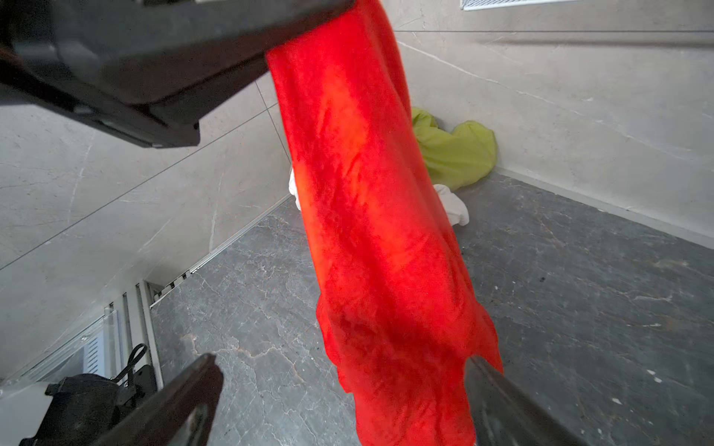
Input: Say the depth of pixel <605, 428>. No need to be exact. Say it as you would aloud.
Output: twenty-six centimetres
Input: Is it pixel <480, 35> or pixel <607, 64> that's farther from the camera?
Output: pixel <480, 35>
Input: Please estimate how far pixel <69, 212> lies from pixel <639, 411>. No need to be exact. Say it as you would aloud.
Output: eighty-seven centimetres
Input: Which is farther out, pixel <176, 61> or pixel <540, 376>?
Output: pixel <540, 376>
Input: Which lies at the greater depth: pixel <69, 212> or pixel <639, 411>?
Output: pixel <69, 212>
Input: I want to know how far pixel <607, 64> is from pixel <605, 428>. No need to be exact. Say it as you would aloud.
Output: forty-three centimetres
